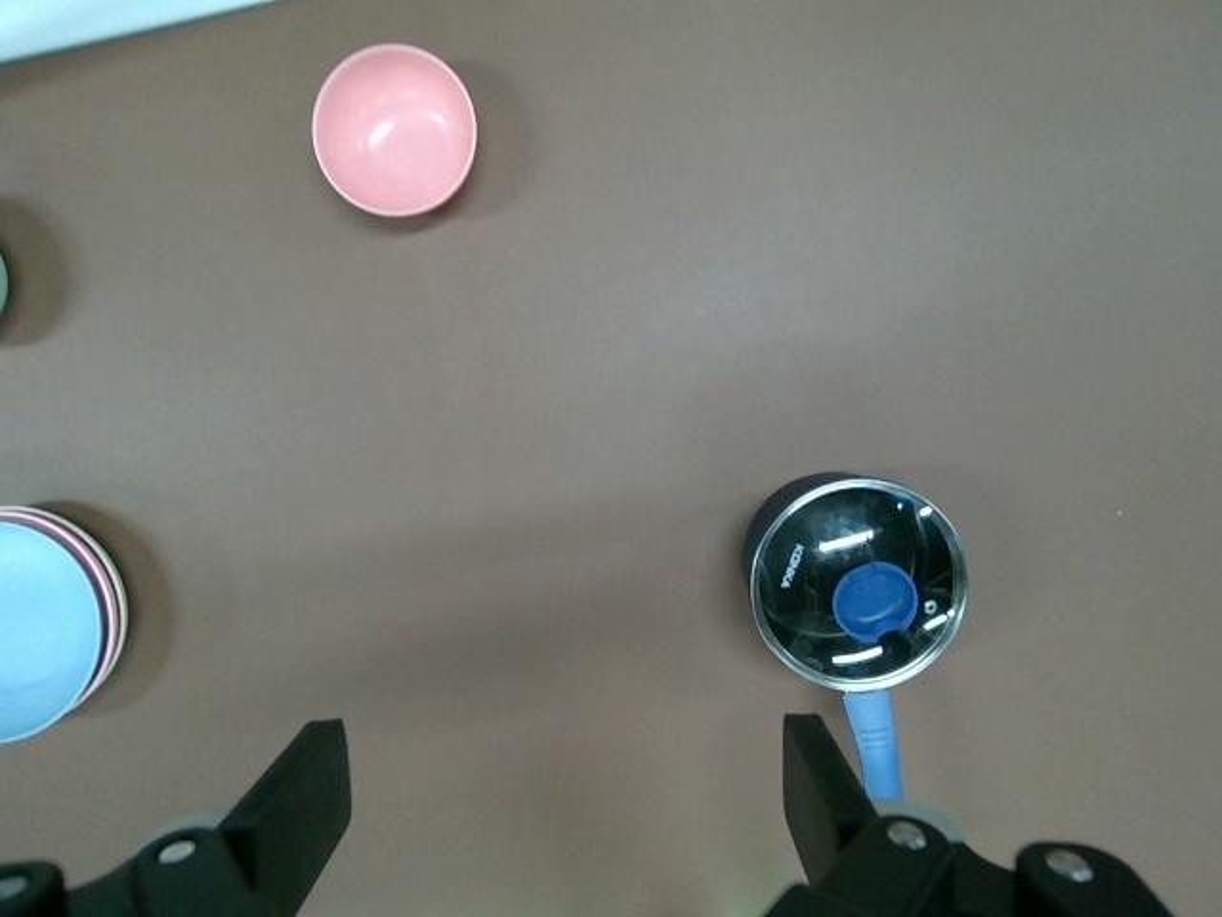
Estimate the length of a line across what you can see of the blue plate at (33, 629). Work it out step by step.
Actual size ≈ 16.5 cm
Edge pixels: (51, 537), (51, 723)
Size in pixels = 723 − 537 = 186 px
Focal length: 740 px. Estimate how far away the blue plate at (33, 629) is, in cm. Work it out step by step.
Depth = focal length × actual size ÷ size in pixels = 740 × 16.5 ÷ 186 = 65.6 cm
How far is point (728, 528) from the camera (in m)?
0.671
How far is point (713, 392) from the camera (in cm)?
65.9
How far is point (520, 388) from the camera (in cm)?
66.7
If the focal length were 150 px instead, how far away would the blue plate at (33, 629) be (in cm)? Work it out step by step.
Depth = focal length × actual size ÷ size in pixels = 150 × 16.5 ÷ 186 = 13.3 cm
